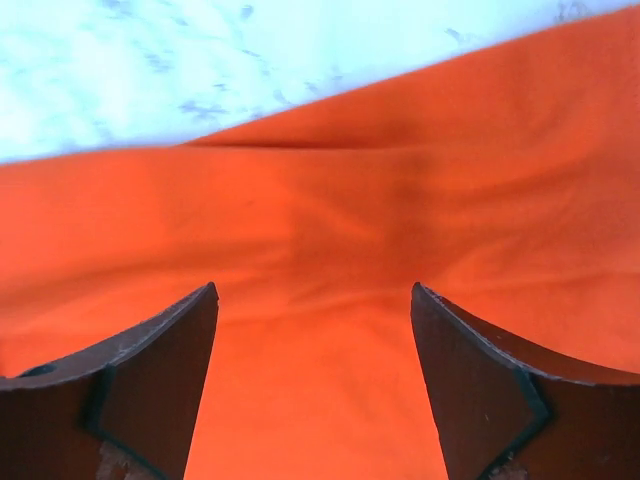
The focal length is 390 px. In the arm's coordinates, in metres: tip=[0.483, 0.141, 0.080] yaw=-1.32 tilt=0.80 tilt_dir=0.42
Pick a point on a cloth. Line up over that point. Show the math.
Cloth: pixel (476, 175)
Where the gripper would land: (332, 271)
Error right in the picture ≈ 0.071 m
Error up in the picture ≈ 0.049 m
Picture right, in the arm's axes = (cos(yaw), sin(yaw)) = (cos(-1.32), sin(-1.32)) = (0.248, -0.969)
Picture up, in the arm's axes = (-sin(yaw), cos(yaw)) = (0.969, 0.248)
Move = error right × picture right + error up × picture up = 0.071 × (0.248, -0.969) + 0.049 × (0.969, 0.248) = (0.065, -0.057) m
Goal = tip + move = (0.483, 0.141) + (0.065, -0.057) = (0.548, 0.084) m
Distance to move = √(0.065² + (-0.057)²) = 0.086 m
Lined up already (within 0.02 m)? 0.086 ≥ 0.02, so no
